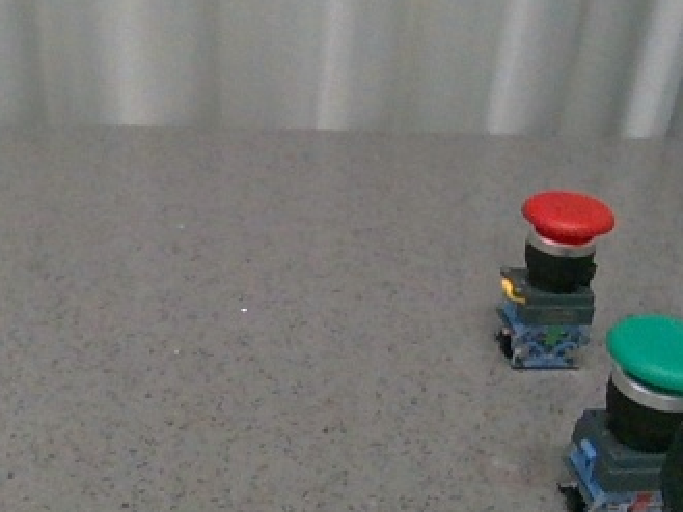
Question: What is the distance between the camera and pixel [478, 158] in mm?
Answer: about 644 mm

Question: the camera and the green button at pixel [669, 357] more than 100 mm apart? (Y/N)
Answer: Y

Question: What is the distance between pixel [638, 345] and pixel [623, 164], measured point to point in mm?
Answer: about 398 mm

